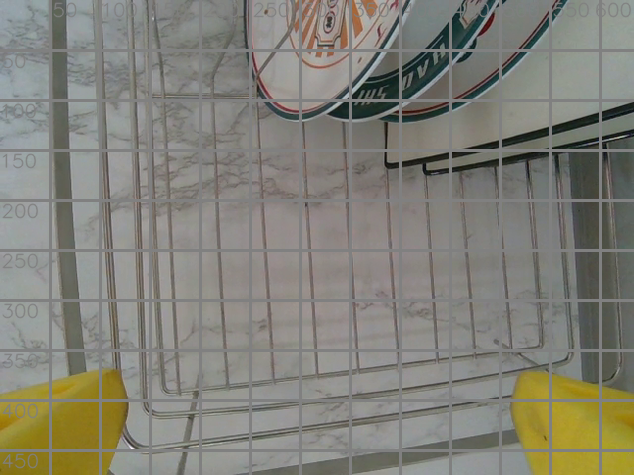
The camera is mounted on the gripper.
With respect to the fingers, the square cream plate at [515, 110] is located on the right.
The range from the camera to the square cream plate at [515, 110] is 8.3 inches.
